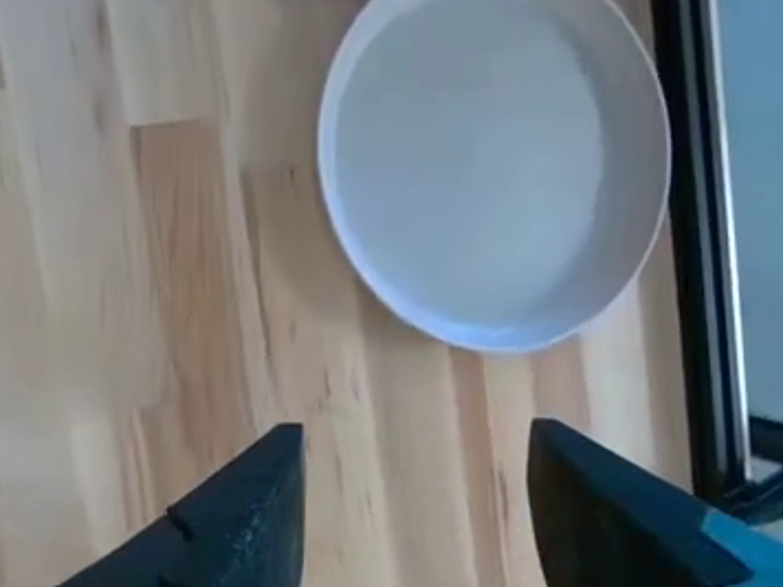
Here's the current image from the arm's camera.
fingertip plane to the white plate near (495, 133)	27.1 centimetres
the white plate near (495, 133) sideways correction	5.8 centimetres to the right
